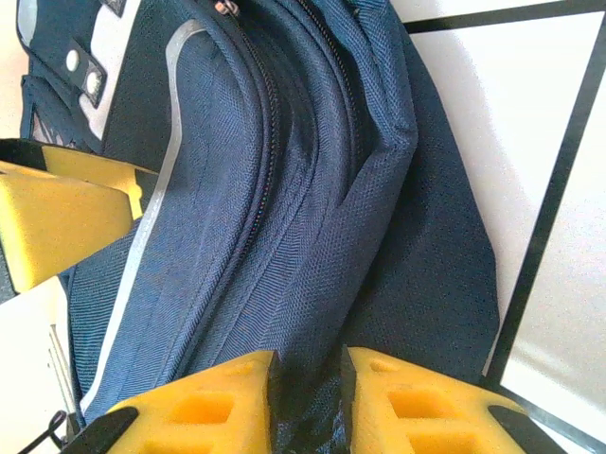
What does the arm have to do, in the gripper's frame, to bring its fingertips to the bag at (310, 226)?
left 0 mm, up 25 mm, forward 29 mm
